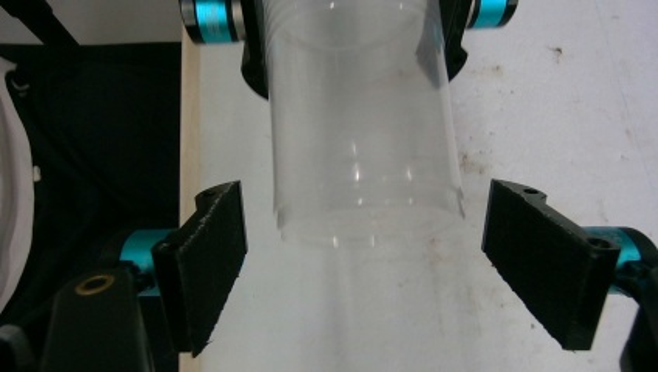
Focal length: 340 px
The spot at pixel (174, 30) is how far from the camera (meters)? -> 0.933 meters
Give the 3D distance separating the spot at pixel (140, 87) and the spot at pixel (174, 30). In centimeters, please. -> 70.3 centimeters
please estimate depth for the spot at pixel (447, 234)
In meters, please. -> 0.212 meters
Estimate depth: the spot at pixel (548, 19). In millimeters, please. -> 251 millimeters
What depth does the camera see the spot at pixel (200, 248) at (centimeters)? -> 7.8 centimeters
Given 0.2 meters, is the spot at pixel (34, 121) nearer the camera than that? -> nope
